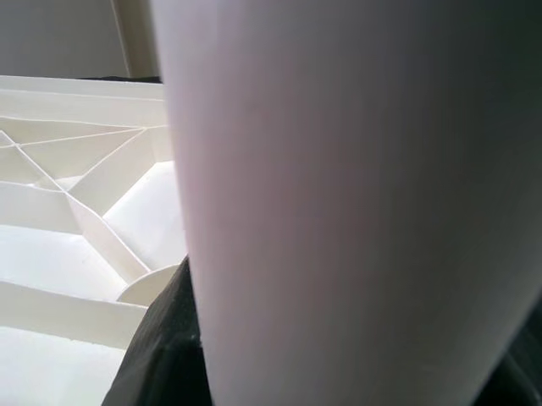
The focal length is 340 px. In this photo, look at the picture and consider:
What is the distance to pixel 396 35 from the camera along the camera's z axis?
0.129 feet

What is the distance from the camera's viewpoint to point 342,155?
0.04 metres

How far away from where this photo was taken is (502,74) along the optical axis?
0.04 metres

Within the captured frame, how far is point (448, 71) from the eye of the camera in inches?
1.59

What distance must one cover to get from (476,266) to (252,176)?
0.122 feet

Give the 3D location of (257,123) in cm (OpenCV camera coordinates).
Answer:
(-0.2, -1.1, 4.7)

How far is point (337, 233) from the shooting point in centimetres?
5.0

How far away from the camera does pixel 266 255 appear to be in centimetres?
5.4

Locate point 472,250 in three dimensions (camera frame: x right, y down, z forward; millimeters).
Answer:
(30, 8, 51)

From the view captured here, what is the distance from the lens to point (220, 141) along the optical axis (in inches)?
2.02

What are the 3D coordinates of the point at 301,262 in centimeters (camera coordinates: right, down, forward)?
(0.5, 1.0, 5.3)

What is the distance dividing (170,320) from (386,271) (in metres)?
0.04

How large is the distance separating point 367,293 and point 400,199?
0.02m

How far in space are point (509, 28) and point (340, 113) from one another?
0.83 inches

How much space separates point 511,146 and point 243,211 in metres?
0.04

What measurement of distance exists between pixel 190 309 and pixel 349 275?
0.102 feet

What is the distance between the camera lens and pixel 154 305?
6.8 cm

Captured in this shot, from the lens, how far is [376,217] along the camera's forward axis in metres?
0.05
